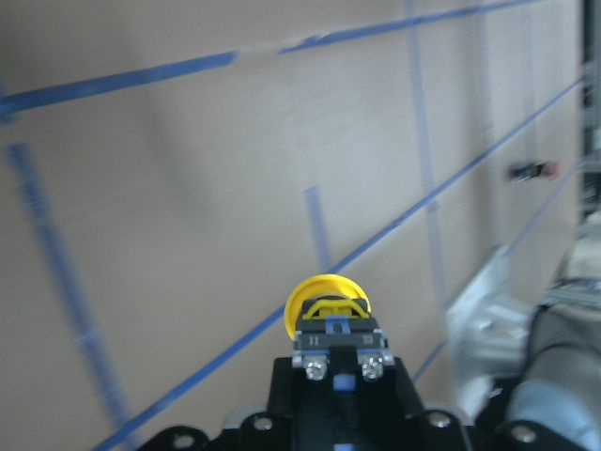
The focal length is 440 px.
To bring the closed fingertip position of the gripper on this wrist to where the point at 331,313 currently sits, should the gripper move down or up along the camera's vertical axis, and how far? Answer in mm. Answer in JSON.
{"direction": "up", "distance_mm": 25}

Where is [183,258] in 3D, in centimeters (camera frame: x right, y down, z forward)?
(-9.7, 2.6, 35.3)

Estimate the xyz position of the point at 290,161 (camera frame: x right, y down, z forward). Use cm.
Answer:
(-1.3, -6.6, 43.4)

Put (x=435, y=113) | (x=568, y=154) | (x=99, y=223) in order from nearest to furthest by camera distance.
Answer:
(x=99, y=223), (x=435, y=113), (x=568, y=154)

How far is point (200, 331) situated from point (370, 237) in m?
0.259

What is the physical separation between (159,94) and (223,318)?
0.194 meters

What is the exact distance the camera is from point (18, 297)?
26.9 centimetres

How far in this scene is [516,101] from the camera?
2.985 ft

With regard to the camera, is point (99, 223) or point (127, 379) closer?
point (99, 223)

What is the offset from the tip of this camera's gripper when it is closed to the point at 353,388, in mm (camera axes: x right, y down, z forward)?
(2, -11, -35)

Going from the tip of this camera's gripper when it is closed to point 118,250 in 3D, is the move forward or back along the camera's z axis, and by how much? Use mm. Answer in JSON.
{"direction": "forward", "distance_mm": 153}

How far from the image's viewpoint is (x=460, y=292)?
76.1 cm

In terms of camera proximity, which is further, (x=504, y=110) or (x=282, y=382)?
(x=504, y=110)

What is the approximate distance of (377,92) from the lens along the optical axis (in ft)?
1.759

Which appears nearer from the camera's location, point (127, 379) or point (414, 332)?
point (127, 379)

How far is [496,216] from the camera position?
34.27 inches

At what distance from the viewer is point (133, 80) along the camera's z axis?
1.024 ft

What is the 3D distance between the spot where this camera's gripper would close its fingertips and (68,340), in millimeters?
216

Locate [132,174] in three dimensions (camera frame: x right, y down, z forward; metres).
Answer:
(-0.124, -0.039, 0.317)

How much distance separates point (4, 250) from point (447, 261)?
62.2 cm

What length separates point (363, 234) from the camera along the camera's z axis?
536 millimetres

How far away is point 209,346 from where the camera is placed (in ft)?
1.240

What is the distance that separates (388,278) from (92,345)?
38.6 centimetres

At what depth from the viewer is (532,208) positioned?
3.420 ft

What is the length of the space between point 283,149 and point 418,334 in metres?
0.388

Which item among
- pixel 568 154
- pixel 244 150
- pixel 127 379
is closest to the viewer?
pixel 127 379

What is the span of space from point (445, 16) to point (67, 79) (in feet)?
1.857
